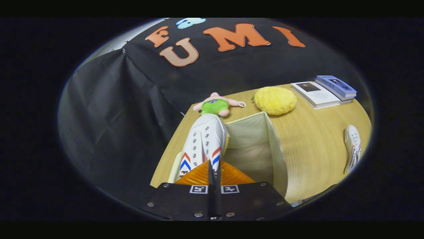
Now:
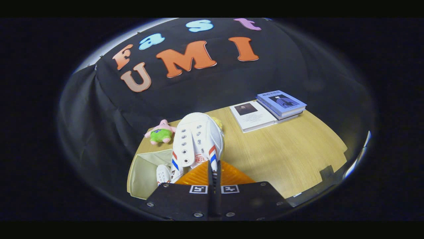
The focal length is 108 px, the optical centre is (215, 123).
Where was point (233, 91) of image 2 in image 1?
[288, 69]
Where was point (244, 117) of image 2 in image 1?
[312, 94]
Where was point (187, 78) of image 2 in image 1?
[241, 54]
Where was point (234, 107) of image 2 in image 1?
[296, 84]
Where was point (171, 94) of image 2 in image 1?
[222, 66]
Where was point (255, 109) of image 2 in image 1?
[318, 88]
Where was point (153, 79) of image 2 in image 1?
[201, 53]
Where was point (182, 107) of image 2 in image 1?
[234, 81]
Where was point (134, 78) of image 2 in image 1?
[178, 52]
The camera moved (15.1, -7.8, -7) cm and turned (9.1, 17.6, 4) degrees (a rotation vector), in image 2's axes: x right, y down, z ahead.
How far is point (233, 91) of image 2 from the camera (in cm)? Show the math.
In image 1: (288, 69)
Lens distortion: too large to triangulate
Depth by eye ≈ 78.6 cm
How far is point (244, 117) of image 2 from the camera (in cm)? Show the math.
In image 1: (312, 94)
Lens distortion: too large to triangulate
Depth by eye ≈ 55.0 cm
